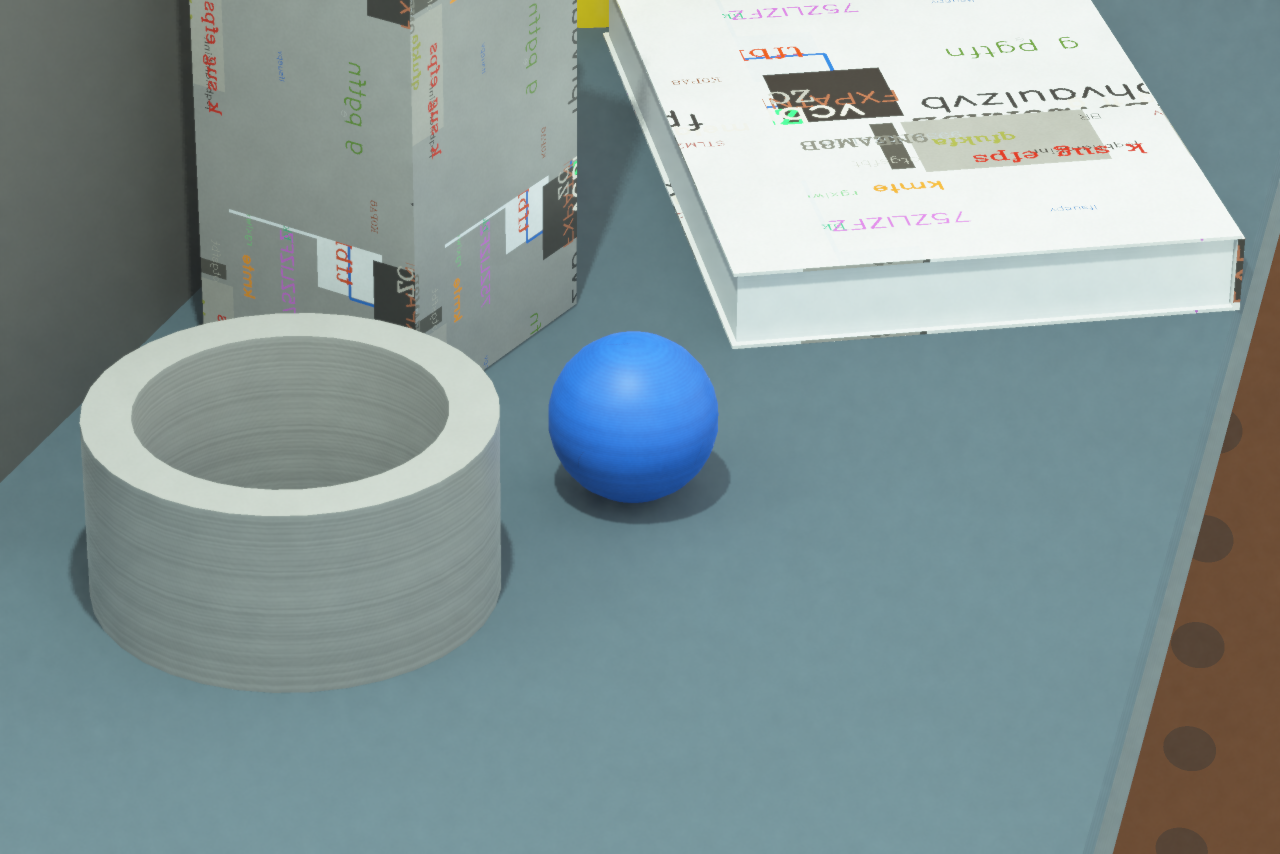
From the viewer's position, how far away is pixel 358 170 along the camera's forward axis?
45.84 inches

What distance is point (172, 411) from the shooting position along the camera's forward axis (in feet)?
3.67

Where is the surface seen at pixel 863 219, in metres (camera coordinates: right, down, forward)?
(0.061, -0.056, 1.242)

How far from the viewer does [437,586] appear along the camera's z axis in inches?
42.44

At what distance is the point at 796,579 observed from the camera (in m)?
1.12

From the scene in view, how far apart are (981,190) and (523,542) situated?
0.648 feet

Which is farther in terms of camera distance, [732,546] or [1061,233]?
[1061,233]

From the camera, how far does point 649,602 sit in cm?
111.1

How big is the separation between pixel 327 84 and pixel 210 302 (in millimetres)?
84

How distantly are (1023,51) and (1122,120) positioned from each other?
0.173 feet

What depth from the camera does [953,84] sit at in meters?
1.32

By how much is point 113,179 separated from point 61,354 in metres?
0.05

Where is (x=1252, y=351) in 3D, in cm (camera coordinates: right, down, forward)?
(24.5, -3.0, 183.3)

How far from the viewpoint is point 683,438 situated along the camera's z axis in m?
1.13

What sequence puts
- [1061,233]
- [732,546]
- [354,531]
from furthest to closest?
[1061,233] → [732,546] → [354,531]

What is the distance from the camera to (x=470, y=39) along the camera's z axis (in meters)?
1.16
